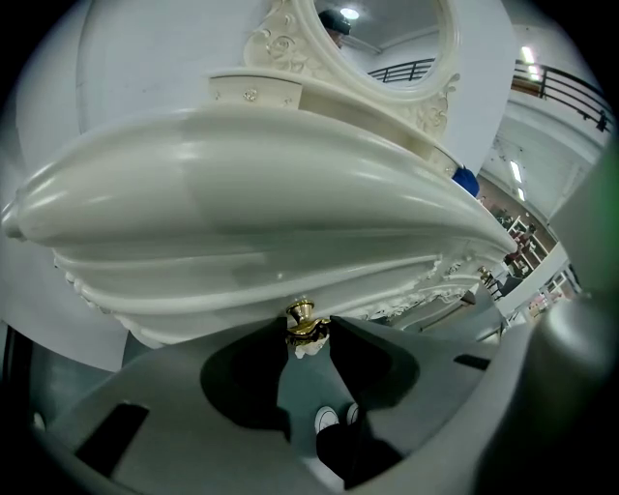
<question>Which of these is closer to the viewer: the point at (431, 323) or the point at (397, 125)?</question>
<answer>Going with the point at (397, 125).</answer>
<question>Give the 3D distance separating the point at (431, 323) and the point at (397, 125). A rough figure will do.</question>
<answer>~1106 mm</answer>
